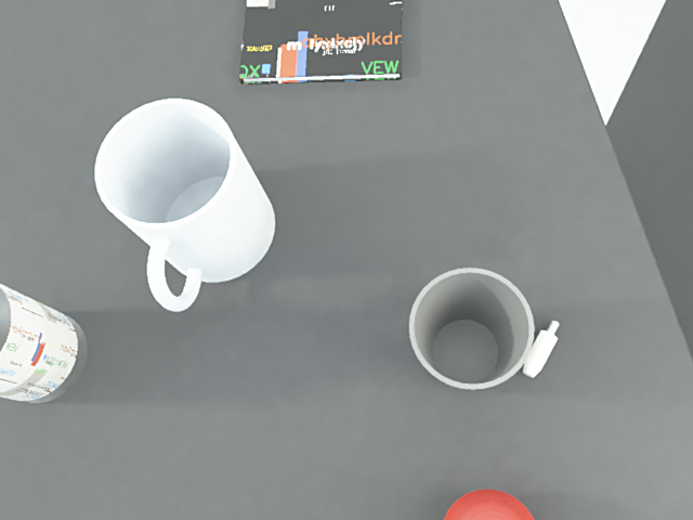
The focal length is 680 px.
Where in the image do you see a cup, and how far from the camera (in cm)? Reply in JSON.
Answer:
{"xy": [471, 328], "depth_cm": 47.9}

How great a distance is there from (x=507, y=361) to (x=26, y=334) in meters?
0.307

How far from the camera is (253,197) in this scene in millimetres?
466

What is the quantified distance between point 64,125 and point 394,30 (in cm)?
28.9

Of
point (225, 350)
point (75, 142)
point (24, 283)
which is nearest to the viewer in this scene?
point (225, 350)

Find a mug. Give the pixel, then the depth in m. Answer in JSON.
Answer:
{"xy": [177, 181], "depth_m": 0.527}

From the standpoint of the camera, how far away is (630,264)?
48.4 cm

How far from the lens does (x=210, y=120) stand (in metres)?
0.448

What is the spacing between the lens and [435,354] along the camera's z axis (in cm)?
47.6

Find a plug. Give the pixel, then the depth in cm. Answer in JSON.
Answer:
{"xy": [540, 350], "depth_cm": 46.0}

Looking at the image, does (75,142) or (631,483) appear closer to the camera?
(631,483)

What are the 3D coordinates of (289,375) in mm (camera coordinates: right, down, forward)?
(-41, 83, 488)

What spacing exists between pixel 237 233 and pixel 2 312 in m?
0.149

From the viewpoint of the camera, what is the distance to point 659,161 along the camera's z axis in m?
1.211

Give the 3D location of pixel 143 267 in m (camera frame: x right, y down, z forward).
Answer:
(-0.157, 0.005, 0.529)

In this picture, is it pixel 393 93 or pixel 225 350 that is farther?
pixel 393 93

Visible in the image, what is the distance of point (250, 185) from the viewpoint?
45.8 centimetres

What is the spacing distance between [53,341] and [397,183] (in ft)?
0.891

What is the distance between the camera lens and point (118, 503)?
1.556 feet

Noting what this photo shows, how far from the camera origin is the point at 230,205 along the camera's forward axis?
432mm
